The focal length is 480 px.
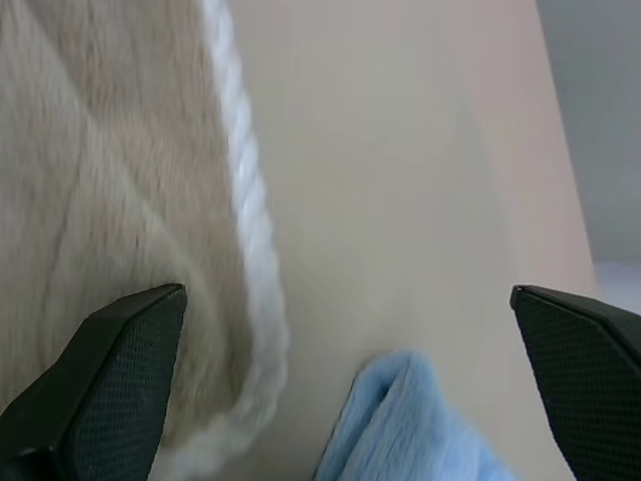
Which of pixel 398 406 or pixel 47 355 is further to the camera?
pixel 398 406

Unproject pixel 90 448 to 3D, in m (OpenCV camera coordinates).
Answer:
(-0.029, 0.027, 0.058)

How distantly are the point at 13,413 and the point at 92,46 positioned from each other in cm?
6.4

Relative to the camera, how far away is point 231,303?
10.7 centimetres

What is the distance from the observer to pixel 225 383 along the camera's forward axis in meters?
0.103

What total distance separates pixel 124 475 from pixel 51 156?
0.053 m

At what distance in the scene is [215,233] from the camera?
105 mm

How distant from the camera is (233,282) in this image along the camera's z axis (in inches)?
4.24

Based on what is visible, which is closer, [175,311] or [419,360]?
[175,311]

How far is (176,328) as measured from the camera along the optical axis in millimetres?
83

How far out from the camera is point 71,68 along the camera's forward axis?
0.271 feet

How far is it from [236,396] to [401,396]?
0.178 ft

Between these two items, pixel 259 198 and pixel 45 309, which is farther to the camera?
pixel 259 198

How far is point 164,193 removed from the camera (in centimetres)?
9.7

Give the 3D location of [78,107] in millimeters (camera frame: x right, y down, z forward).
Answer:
(-43, -24, 83)

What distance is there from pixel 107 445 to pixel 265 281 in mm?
57

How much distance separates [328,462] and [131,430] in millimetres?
77

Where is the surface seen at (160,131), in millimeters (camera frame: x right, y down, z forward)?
(-33, -22, 97)

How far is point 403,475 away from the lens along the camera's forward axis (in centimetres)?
12.4

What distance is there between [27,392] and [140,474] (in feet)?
0.076

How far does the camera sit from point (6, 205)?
0.245 feet
